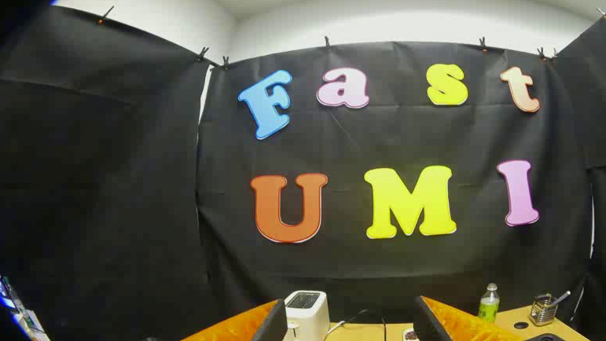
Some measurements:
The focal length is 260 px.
how about the point at (x=303, y=112), is it farther than 200 cm from the camera
=> No.
Give me the range from the camera to the point at (x=221, y=275). Use centimetres. Just the number.
=> 93.1
the camera and the point at (x=337, y=4) more than 100 cm apart?
=> Yes.
I want the one farther from the camera, the point at (x=426, y=266) or the point at (x=368, y=338).
=> point at (x=426, y=266)
If you measured straight from the point at (x=386, y=222) to the point at (x=368, y=338) with a ruler, what would you get? Use centimetres. Just the number.
=> 46.7
What is the Euclidean distance between the point at (x=303, y=112) and the point at (x=337, y=4)? Use centimetres. Just the number.
=> 131.7
Along the viewing direction, how far away is the point at (x=386, y=222)? Use centimetres. Just the number.
=> 84.9
